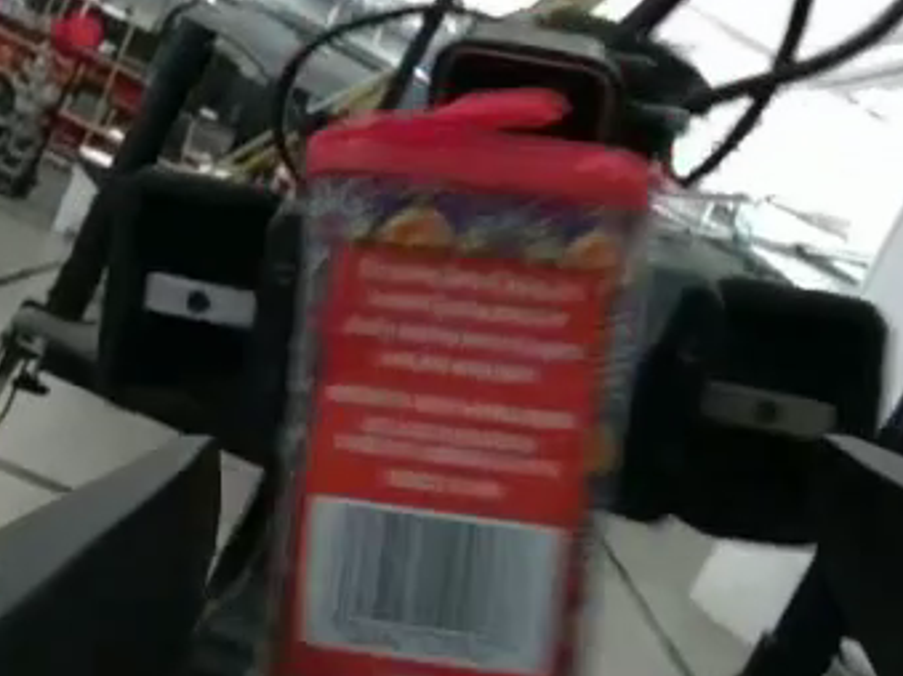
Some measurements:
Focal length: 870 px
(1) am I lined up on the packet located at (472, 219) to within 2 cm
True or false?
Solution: False
